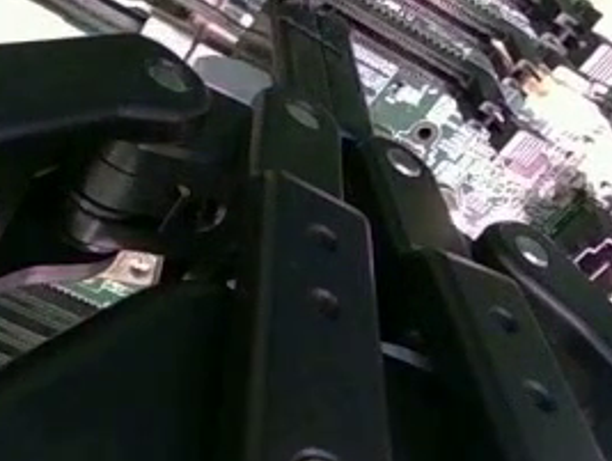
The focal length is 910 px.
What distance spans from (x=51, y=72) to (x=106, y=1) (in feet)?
0.20

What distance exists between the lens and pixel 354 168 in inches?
4.93

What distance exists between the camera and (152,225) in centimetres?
11.0

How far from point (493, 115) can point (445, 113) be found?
0.056ft

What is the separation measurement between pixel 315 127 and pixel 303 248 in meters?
0.03

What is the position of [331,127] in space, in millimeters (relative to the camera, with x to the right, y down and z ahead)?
(3, -14, 122)

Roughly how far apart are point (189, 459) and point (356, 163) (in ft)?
0.20

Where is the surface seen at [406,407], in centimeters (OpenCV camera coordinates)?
(0.9, 1.7, 9.1)

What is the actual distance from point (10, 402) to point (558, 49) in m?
0.12

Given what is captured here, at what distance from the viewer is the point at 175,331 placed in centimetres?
8.3

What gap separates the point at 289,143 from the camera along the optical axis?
0.11 meters

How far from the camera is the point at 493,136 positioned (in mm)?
165

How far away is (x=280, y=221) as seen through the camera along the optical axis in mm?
92

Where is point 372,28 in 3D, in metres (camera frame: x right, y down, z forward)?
(0.012, -0.037, 0.164)

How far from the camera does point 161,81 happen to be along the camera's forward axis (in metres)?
0.11

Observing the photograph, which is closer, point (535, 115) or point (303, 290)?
point (303, 290)

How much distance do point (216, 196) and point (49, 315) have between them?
10.9cm

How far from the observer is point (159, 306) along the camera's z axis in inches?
3.34

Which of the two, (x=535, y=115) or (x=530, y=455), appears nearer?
(x=530, y=455)

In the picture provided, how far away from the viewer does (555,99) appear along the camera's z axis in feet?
0.53
